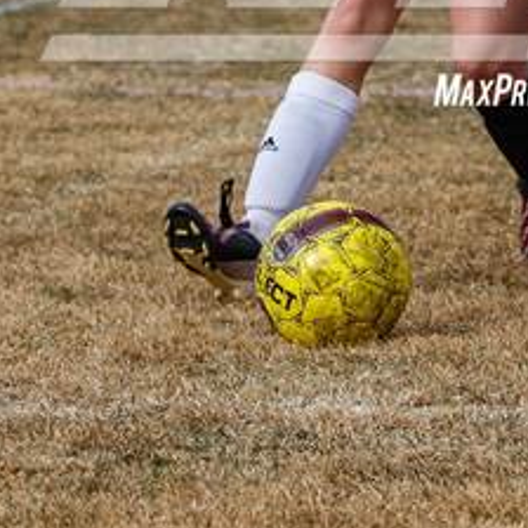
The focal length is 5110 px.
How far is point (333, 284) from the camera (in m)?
10.586
